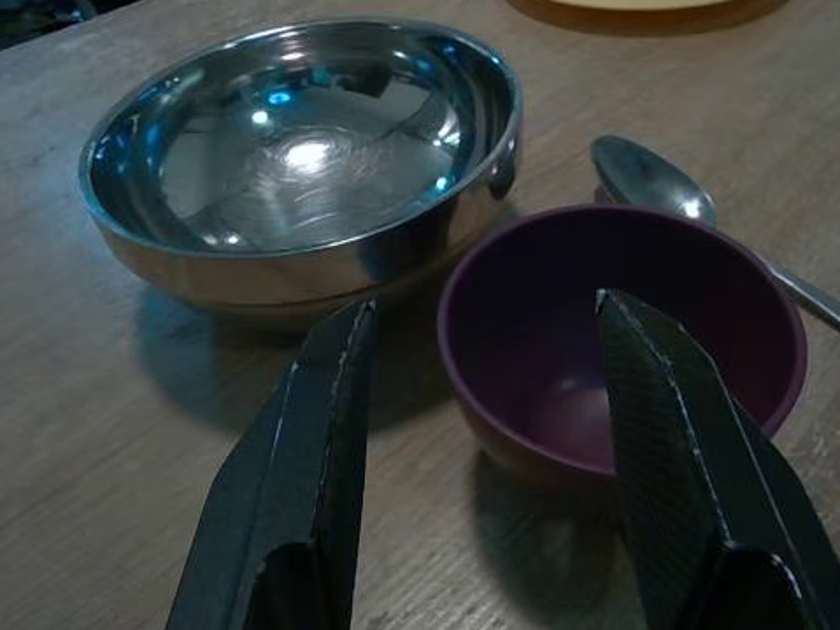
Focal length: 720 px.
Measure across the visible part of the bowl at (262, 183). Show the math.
Actual span ~ 15.6 cm
Opposite edges: (102, 233), (521, 103)
Span in pixels = sqrt((521 - 102)**2 + (233 - 103)**2) = 439 px
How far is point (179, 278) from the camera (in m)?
0.239
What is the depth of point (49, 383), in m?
0.269
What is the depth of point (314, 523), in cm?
6.5
